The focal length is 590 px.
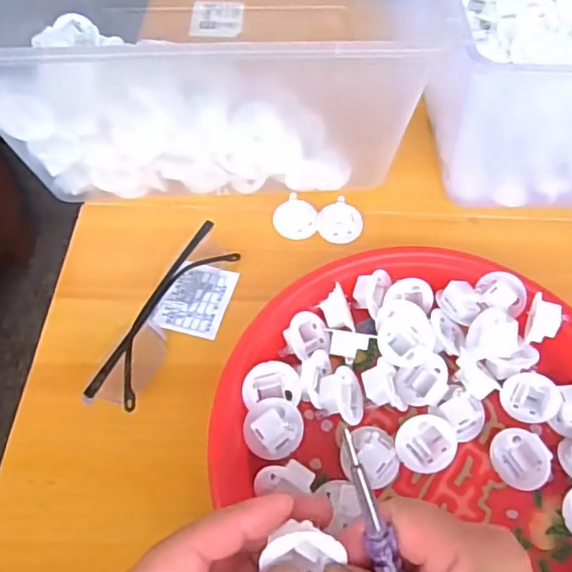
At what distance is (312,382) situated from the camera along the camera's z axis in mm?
338

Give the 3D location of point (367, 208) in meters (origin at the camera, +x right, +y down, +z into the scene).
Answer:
(0.060, -0.058, 0.431)

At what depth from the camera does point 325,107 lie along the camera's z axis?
46.7cm

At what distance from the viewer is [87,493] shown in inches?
13.37

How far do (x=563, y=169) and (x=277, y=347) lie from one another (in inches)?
10.06

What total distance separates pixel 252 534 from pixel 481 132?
1.094 ft

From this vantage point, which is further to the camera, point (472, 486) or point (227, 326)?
point (227, 326)

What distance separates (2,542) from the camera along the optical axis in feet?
1.058

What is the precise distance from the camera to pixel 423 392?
1.132 ft

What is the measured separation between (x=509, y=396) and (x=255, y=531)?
18.0 cm

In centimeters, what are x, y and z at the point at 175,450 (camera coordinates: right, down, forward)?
(-6.3, 9.4, 35.2)

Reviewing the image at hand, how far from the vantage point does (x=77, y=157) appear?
1.302 ft

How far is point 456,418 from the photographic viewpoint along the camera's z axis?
33.4 centimetres

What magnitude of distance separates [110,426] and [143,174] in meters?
0.171

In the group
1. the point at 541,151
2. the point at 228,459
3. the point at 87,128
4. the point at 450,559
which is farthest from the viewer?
the point at 541,151

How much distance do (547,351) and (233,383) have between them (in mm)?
196

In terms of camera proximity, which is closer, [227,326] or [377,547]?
[377,547]

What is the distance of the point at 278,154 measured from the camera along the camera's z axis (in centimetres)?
41.0

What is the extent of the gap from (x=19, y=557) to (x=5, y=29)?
0.342 metres

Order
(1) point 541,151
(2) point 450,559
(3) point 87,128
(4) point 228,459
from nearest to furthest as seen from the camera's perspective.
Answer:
1. (2) point 450,559
2. (4) point 228,459
3. (3) point 87,128
4. (1) point 541,151

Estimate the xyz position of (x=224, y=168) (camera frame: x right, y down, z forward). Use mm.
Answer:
(-42, -83, 413)

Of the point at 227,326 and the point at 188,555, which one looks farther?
the point at 227,326

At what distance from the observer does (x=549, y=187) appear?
0.428m
